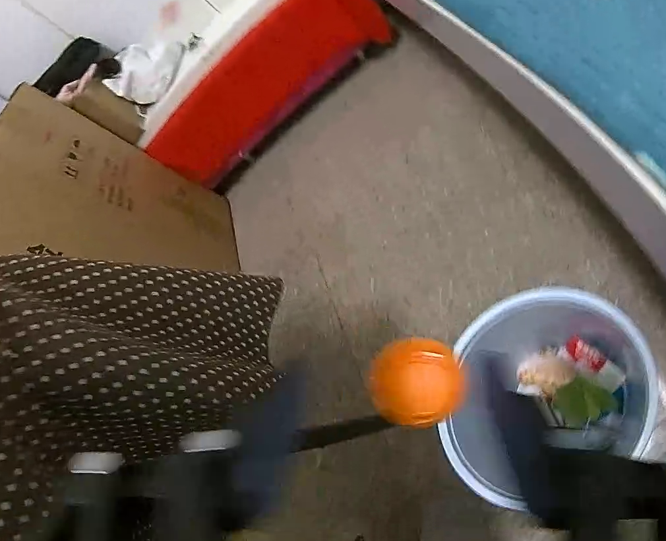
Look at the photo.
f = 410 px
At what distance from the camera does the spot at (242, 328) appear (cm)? 41.4 centimeters
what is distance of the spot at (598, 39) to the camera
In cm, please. 26.4 centimeters
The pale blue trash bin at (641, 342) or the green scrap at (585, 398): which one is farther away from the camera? the green scrap
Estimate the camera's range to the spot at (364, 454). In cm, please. 74.5 centimeters
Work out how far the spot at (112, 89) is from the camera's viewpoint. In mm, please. 1043 millimeters
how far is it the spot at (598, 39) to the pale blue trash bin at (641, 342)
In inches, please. 11.5 inches
